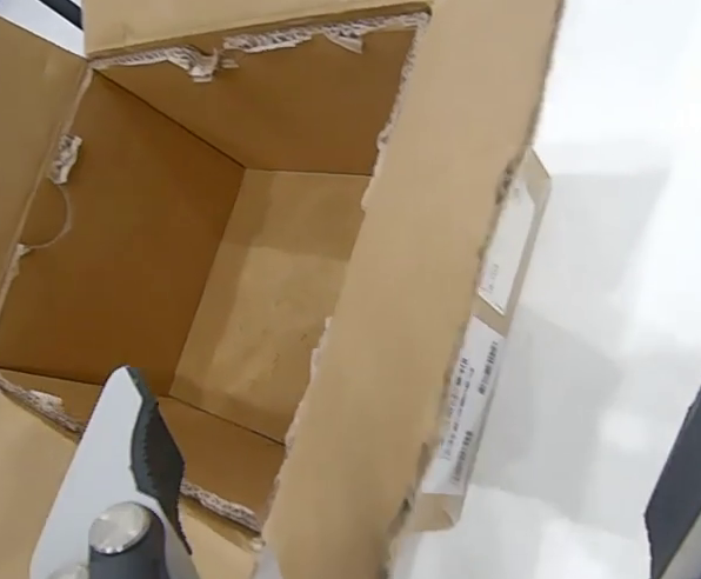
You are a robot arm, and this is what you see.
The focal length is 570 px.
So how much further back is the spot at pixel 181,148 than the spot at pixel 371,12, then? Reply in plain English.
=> 219 mm.
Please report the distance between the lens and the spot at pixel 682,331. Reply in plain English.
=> Depth: 283 mm.
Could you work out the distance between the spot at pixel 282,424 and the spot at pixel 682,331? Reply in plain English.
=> It comes to 281 mm.
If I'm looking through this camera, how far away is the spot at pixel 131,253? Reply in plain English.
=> The spot at pixel 131,253 sits about 483 mm away.
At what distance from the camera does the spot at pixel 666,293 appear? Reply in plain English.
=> Roughly 294 mm from the viewpoint.
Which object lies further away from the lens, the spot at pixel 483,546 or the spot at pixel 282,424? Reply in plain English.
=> The spot at pixel 282,424 is more distant.
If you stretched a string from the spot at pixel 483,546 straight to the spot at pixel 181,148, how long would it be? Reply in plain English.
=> Best guess: 381 mm.
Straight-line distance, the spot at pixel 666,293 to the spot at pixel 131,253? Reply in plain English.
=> Looks like 395 mm.
